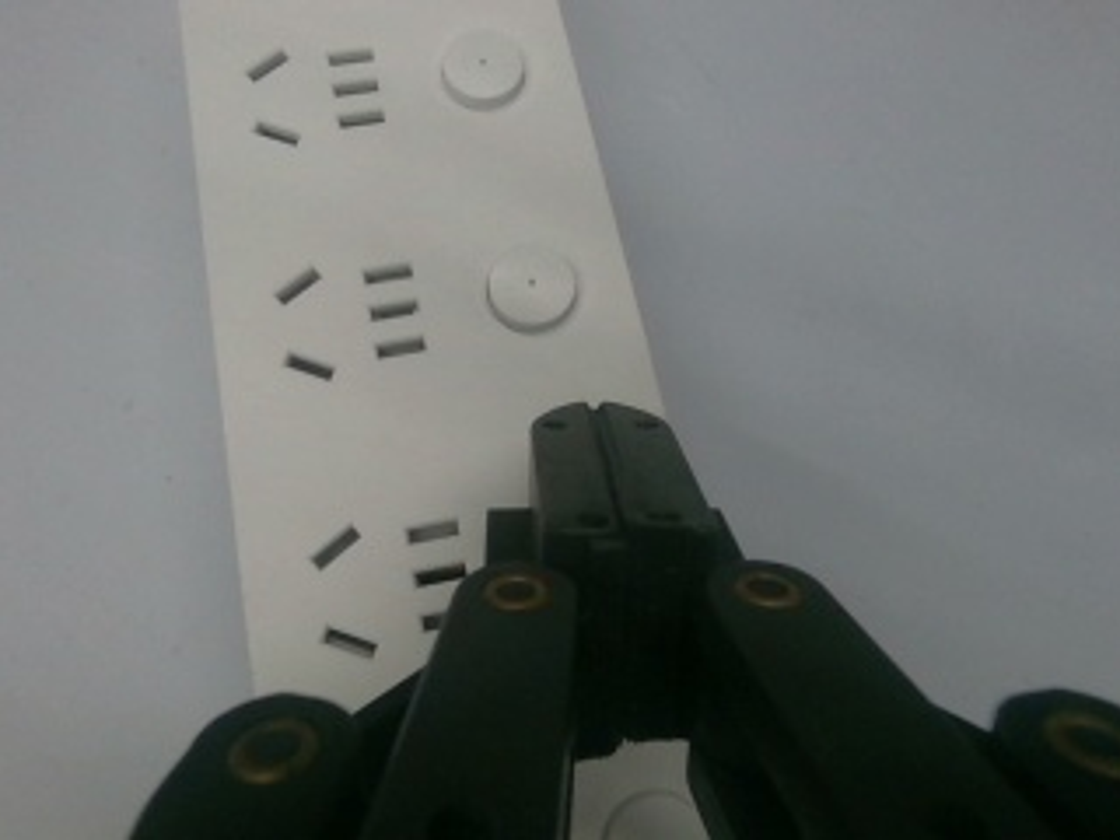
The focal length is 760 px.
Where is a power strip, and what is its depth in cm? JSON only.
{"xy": [425, 313], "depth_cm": 12.0}
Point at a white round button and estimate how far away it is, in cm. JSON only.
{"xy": [481, 61], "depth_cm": 13.2}
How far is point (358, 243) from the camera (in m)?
0.122
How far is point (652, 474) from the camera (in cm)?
8.2
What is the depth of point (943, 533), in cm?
14.9
